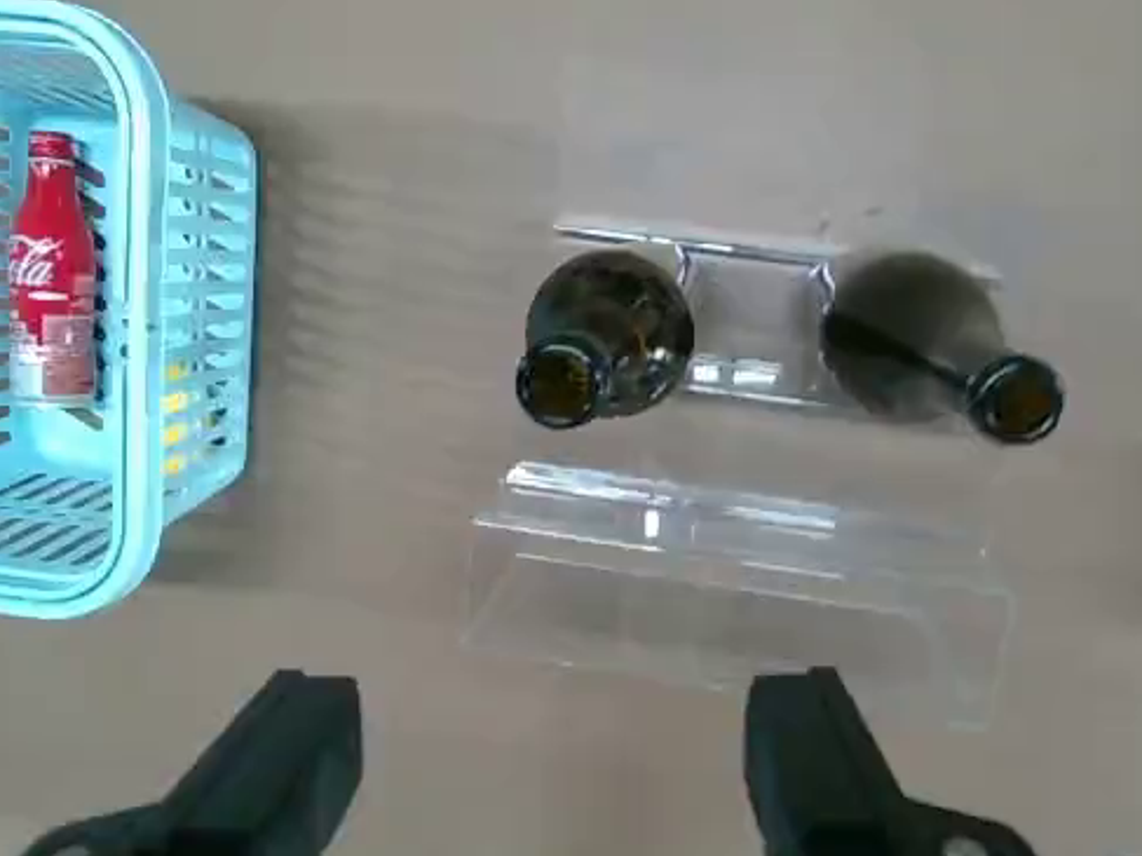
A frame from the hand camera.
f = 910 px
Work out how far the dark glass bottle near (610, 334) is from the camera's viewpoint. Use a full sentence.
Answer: As far as I can tell, the dark glass bottle near (610, 334) is 13.0 in from the camera.
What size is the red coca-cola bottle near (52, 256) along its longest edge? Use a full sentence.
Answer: The estimated length of the red coca-cola bottle near (52, 256) is 7.1 in.
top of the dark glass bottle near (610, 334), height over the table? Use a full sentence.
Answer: Measured up from the table, the highest point of the dark glass bottle near (610, 334) is at 13.7 in.
